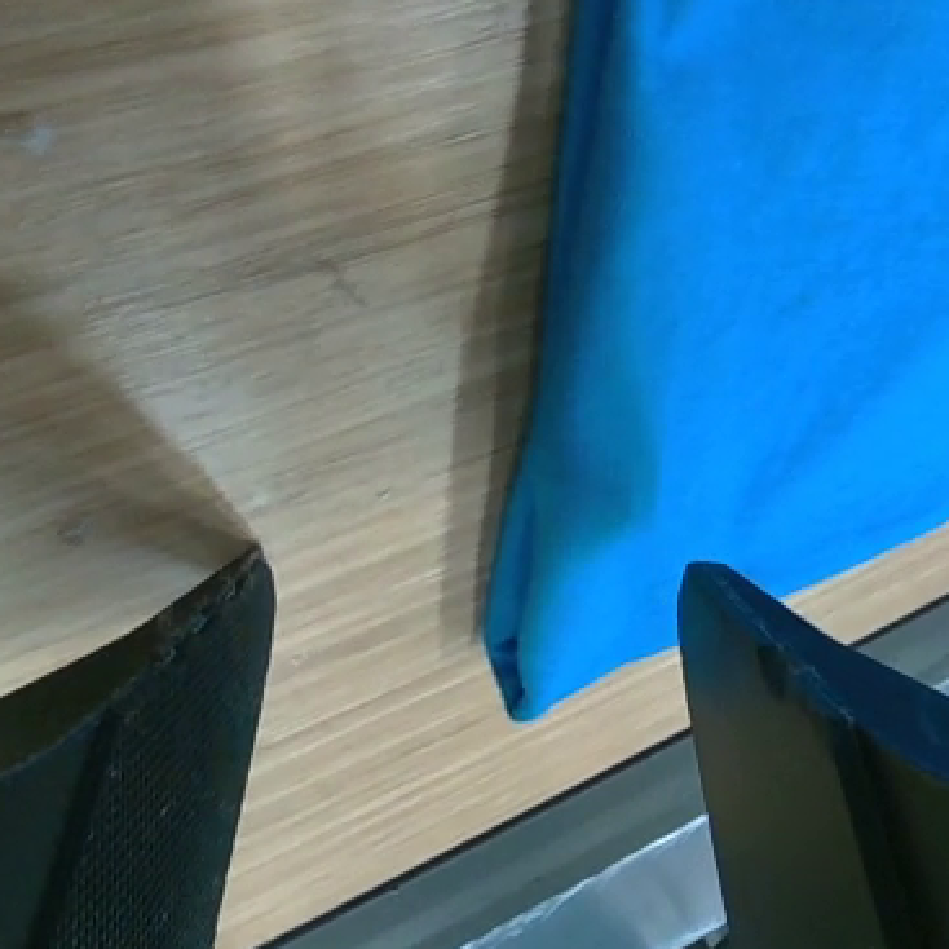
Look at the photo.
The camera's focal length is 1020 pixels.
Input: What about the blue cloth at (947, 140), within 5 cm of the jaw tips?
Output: no
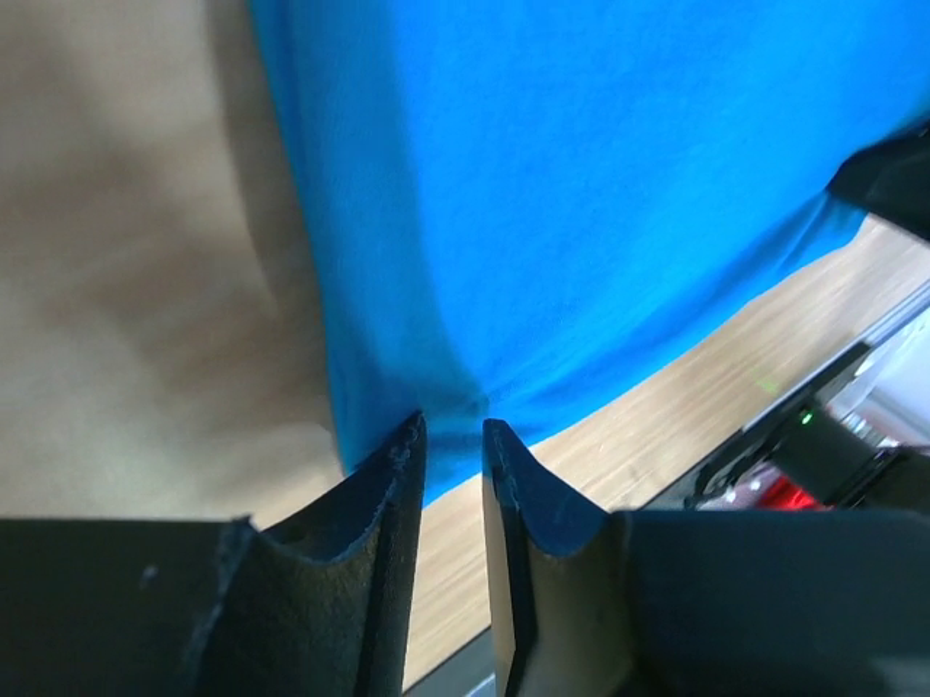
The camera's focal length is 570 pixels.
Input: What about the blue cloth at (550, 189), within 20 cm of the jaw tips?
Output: yes
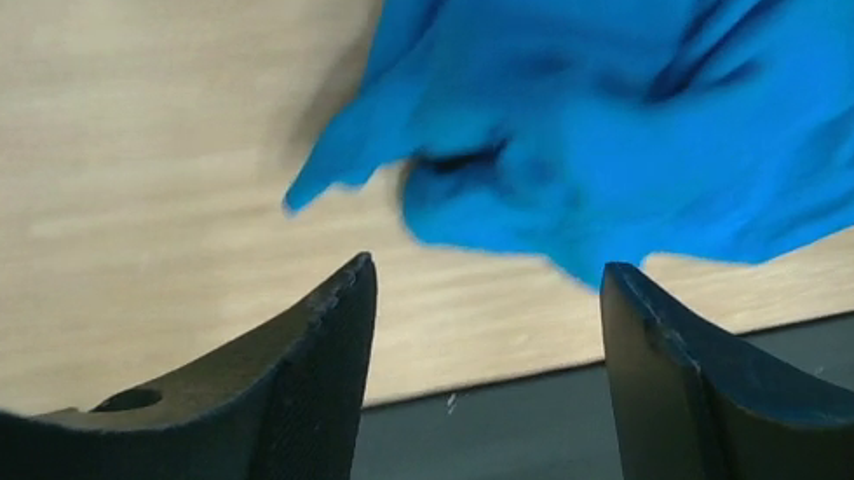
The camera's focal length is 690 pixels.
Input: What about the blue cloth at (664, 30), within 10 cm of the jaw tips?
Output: no
